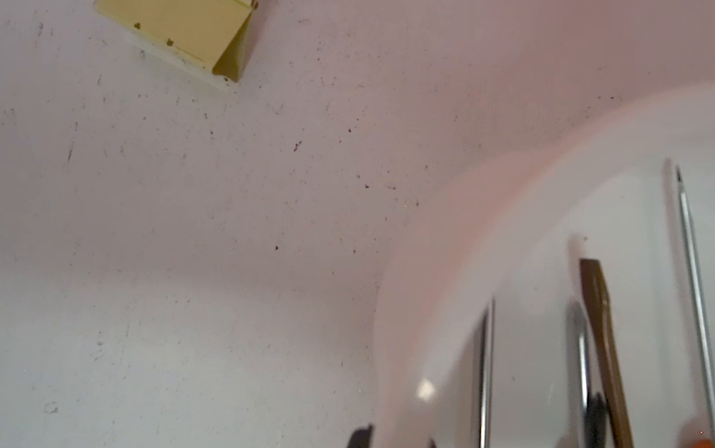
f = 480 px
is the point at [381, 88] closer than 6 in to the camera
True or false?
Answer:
False.
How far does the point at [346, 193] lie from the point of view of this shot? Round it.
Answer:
About 7 in.
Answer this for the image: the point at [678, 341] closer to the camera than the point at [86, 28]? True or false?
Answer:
True.
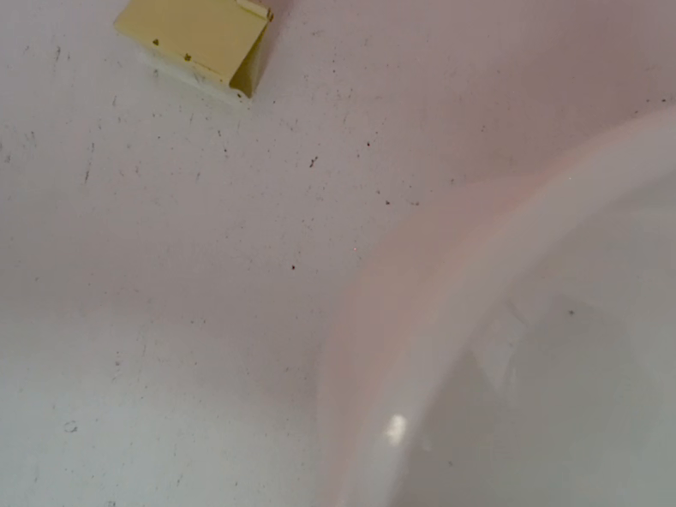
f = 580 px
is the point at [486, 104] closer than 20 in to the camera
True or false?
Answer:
True.
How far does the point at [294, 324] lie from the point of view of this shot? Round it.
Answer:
About 8 in.
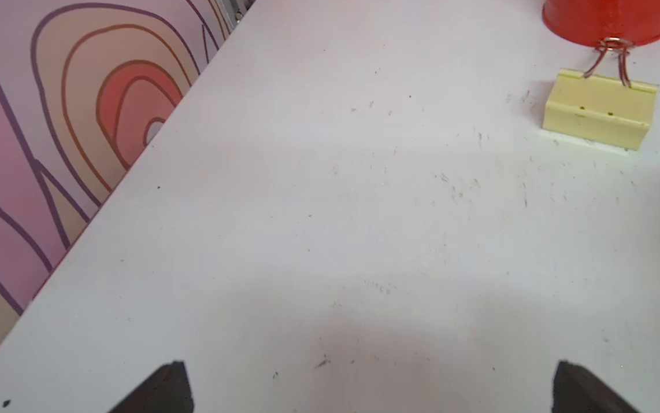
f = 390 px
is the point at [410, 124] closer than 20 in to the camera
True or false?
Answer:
True.
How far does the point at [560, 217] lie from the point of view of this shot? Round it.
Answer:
About 7 in.
